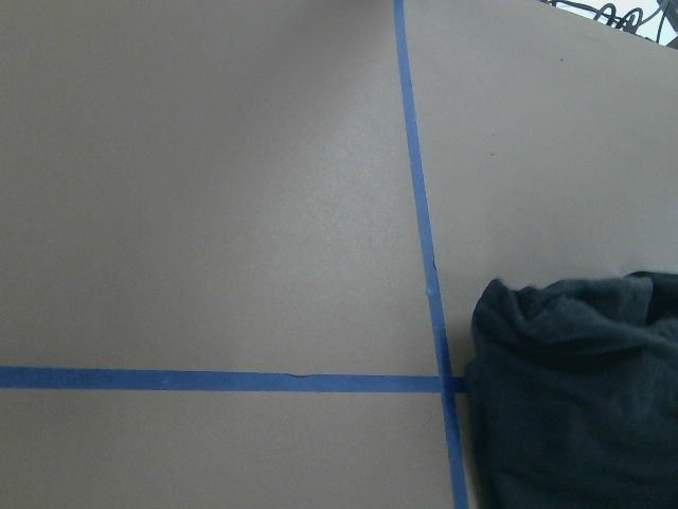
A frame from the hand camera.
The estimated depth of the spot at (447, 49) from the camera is 43 cm.
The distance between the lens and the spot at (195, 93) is 32 cm.
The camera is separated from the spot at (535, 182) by 41 cm.
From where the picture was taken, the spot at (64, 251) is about 26 cm away.
